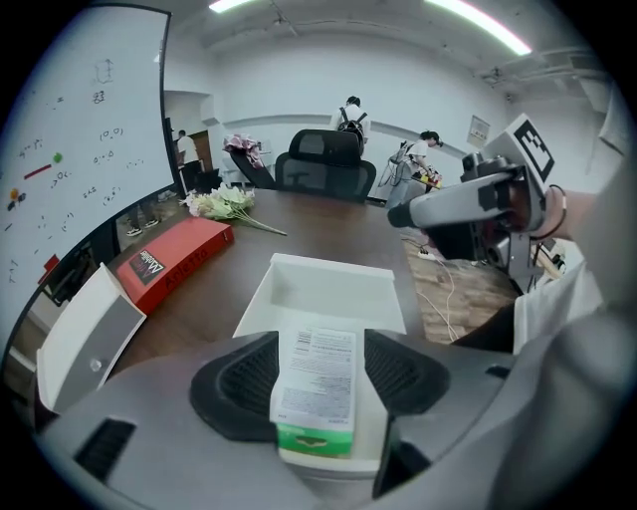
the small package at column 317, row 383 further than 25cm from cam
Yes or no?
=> no
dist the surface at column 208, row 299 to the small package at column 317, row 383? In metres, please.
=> 0.211m
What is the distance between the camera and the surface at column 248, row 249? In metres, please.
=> 0.313m
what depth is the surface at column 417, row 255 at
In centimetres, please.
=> 152.5cm
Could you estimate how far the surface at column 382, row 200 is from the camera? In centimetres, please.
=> 262.2cm
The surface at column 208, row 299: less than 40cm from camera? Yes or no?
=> yes
